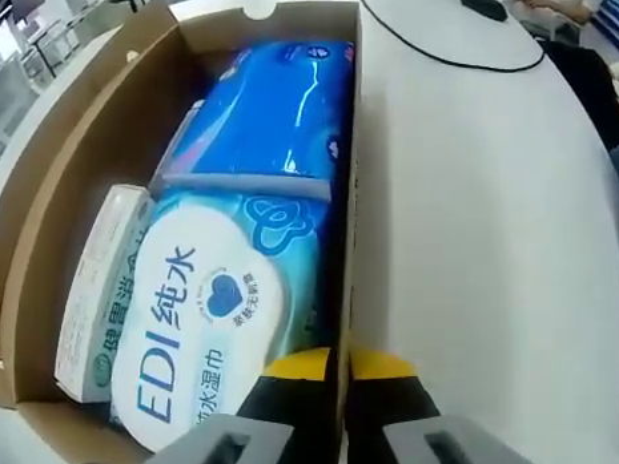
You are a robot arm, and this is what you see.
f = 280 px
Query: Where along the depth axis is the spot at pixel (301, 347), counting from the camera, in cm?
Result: 10.1 centimeters
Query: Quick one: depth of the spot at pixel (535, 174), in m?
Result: 0.176 meters
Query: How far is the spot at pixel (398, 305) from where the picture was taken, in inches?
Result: 5.9 inches
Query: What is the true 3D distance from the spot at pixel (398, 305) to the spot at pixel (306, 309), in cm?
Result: 6.8 centimeters
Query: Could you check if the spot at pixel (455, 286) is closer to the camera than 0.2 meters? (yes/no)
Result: yes
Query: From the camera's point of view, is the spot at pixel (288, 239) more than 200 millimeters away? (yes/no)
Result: no
